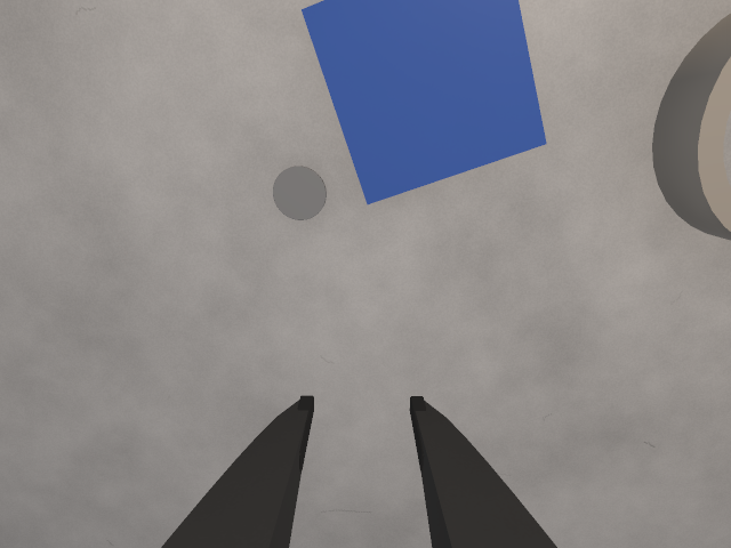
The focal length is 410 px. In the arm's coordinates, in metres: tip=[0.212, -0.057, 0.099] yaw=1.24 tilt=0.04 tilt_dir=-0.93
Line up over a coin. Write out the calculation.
Coin: at (299, 193)
Spot straight below the gripper: (364, 360)
Gap right in the image ≈ -0.027 m
Gap up in the image ≈ 0.079 m
Image right, in the arm's axes = (cos(yaw), sin(yaw)) = (cos(1.24), sin(1.24)) = (0.325, 0.946)
Image up, in the arm's axes = (-sin(yaw), cos(yaw)) = (-0.946, 0.325)
Move = gap right × image right + gap up × image up = -0.027 × (0.325, 0.946) + 0.079 × (-0.946, 0.325) = (-0.084, 0.000) m
New position = tip + move = (0.212, -0.057) + (-0.084, 0.000) = (0.128, -0.057) m
Length of the move = √((-0.084)² + 0.000²) = 0.084 m
Already lined up (within 0.02 m)? 0.084 ≥ 0.02, so no
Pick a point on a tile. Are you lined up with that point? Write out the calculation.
Tile: at (426, 87)
Spot straight below the gripper: (364, 360)
Gap right in the image ≈ 0.023 m
Gap up in the image ≈ 0.119 m
Image right, in the arm's axes = (cos(yaw), sin(yaw)) = (cos(1.24), sin(1.24)) = (0.325, 0.946)
Image up, in the arm's axes = (-sin(yaw), cos(yaw)) = (-0.946, 0.325)
Move = gap right × image right + gap up × image up = 0.023 × (0.325, 0.946) + 0.119 × (-0.946, 0.325) = (-0.105, 0.060) m
New position = tip + move = (0.212, -0.057) + (-0.105, 0.060) = (0.107, 0.003) m
Length of the move = √((-0.105)² + 0.060²) = 0.121 m
Lined up (within 0.02 m)? 0.121 ≥ 0.02, so no
